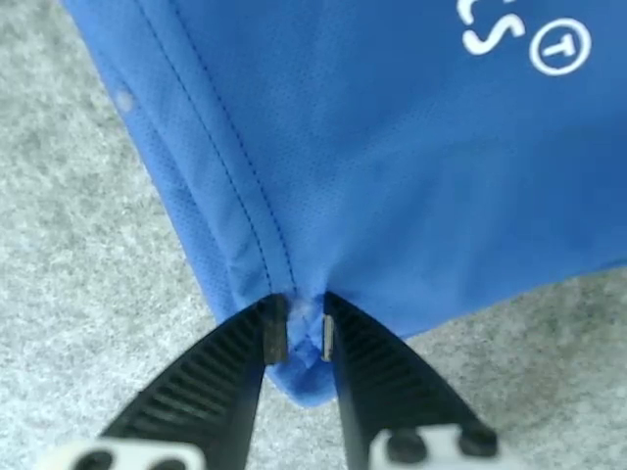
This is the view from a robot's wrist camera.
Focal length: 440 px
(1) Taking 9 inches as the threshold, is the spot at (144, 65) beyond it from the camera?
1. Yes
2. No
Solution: 2. No
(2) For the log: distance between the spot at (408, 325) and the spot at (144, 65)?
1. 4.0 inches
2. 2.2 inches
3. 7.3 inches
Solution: 1. 4.0 inches
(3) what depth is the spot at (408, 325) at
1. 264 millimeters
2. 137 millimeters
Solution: 2. 137 millimeters
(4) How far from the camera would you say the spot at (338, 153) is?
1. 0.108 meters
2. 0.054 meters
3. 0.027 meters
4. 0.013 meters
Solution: 1. 0.108 meters
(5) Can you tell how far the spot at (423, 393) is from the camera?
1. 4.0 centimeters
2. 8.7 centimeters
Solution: 2. 8.7 centimeters
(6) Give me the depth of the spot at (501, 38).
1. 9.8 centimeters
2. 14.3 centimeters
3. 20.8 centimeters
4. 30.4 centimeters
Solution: 1. 9.8 centimeters
